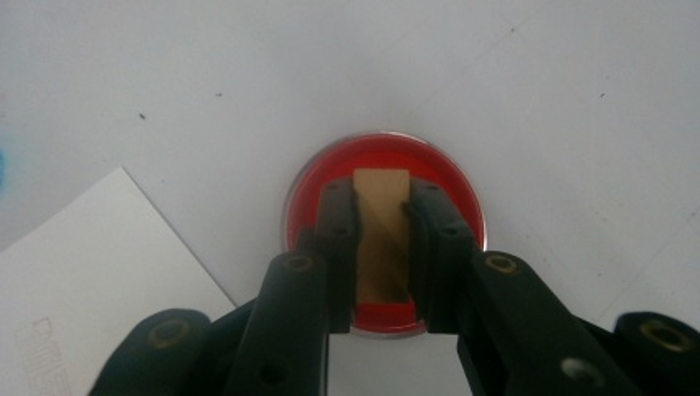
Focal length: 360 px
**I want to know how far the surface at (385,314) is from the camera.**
approx. 13.1 centimeters

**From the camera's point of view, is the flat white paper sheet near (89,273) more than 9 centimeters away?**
yes

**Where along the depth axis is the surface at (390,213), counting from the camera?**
approx. 9.5 centimeters

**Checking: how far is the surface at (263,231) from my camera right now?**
approx. 14.6 centimeters

